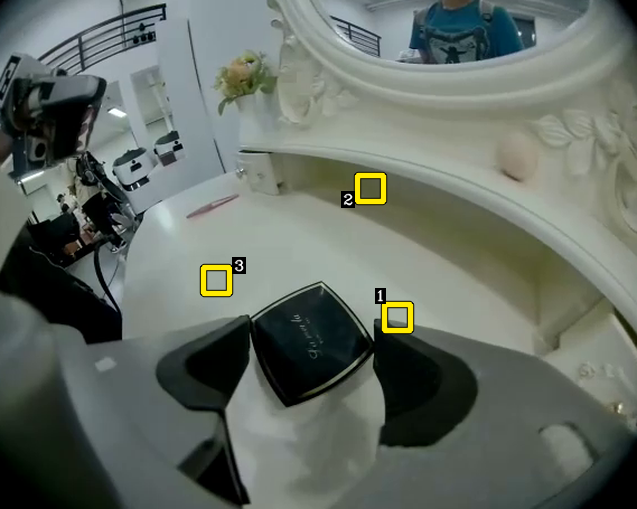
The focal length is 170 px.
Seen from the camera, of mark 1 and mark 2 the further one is mark 2.
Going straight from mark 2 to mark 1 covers 0.213 m.
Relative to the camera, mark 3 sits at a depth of 0.161 m.
